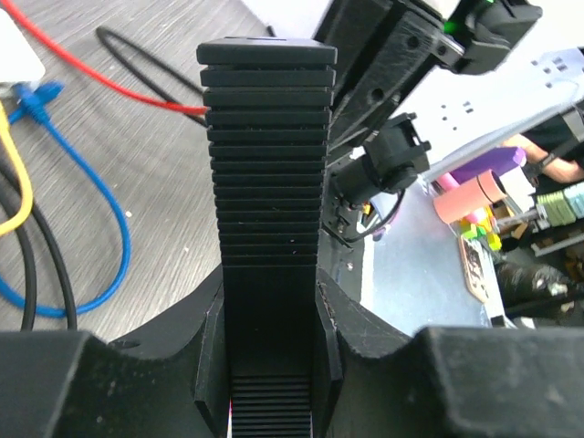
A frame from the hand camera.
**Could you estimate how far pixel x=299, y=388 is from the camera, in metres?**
Around 0.111 m.

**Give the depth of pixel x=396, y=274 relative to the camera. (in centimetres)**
The depth is 63.5 cm.

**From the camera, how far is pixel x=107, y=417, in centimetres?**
Somewhere near 3.8 cm.

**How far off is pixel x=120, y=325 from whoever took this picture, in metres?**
Roughly 0.296 m.

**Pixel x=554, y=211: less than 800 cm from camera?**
Yes

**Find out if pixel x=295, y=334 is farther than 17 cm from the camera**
No

